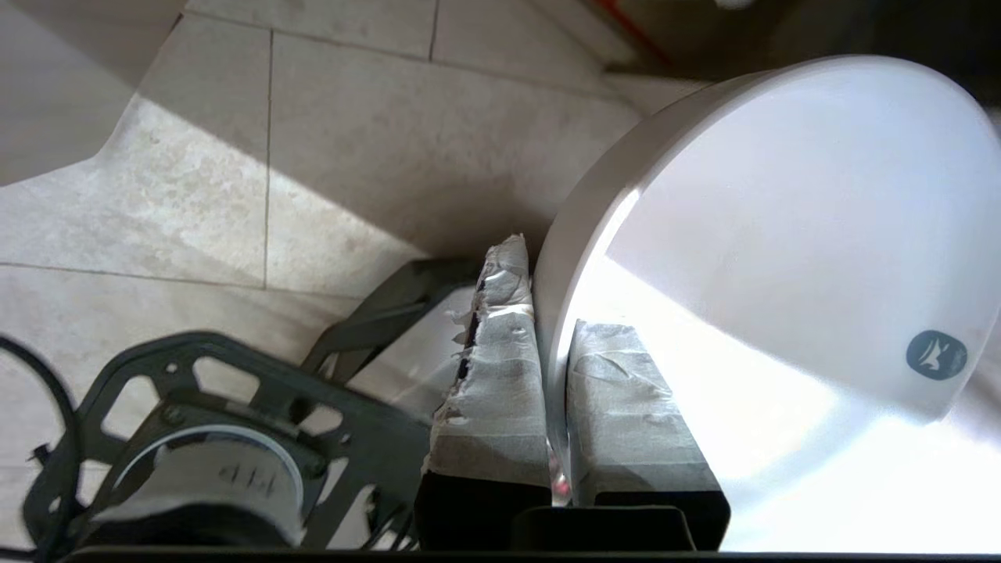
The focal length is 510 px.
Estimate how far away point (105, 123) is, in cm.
52.7
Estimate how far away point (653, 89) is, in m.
0.513
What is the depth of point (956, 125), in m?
0.102
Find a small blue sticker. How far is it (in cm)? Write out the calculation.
Location: (936, 353)
Opposite edges: (927, 377), (945, 334)
Size in the image = √((945 - 927)² + (377 - 334)²) = 47 px
Real size ≈ 1.2 cm
Depth = focal length × real size / size in the image = 510 × 1.2 / 47 = 13.0 cm
